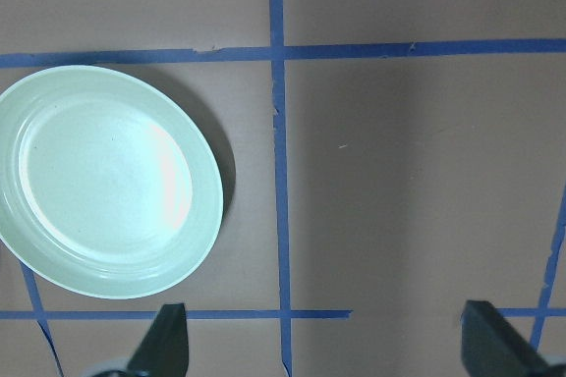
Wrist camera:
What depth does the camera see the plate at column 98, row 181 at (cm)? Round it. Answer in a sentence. The plate at column 98, row 181 appears at a camera distance of 38 centimeters.
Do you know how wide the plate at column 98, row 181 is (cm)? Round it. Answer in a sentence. The width across the plate at column 98, row 181 works out to 20 centimeters.
